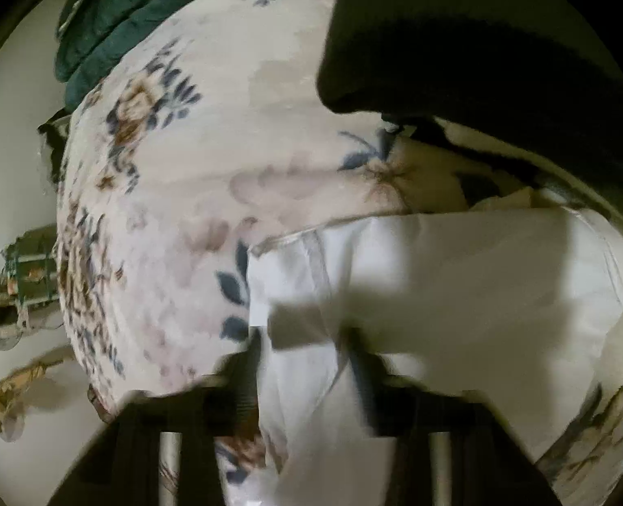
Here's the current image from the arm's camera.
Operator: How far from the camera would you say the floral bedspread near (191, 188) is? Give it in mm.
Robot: Approximately 177 mm.
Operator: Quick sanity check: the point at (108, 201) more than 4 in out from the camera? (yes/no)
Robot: Yes.
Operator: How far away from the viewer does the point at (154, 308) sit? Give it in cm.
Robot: Approximately 21.0 cm.
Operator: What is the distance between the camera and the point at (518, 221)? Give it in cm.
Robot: Approximately 9.6 cm.
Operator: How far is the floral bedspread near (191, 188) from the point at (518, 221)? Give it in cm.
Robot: Approximately 22.1 cm.
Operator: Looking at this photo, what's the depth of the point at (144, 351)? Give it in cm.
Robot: Approximately 23.3 cm.
